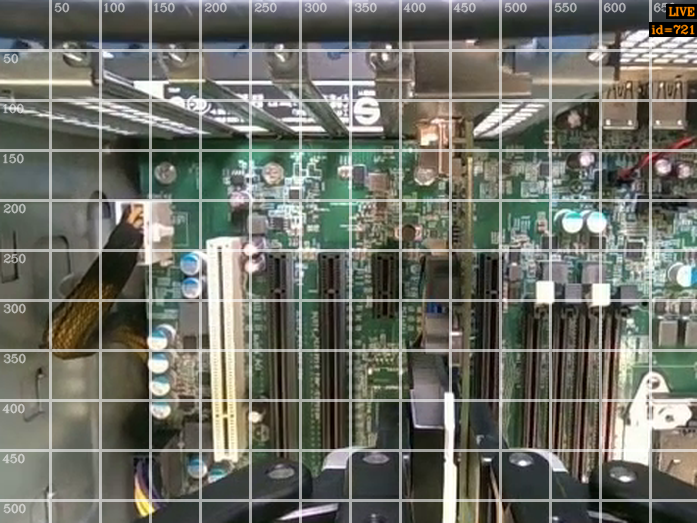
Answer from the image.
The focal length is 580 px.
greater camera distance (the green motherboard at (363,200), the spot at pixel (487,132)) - The green motherboard at (363,200)
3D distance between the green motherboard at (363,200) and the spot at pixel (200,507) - 0.15 m
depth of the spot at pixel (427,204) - 0.22 m
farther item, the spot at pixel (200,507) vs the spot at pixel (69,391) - The spot at pixel (69,391)
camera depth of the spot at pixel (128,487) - 0.23 m
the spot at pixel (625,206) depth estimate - 0.22 m
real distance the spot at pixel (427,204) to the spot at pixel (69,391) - 0.14 m
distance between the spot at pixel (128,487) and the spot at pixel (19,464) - 0.07 m
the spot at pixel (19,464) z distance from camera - 0.17 m
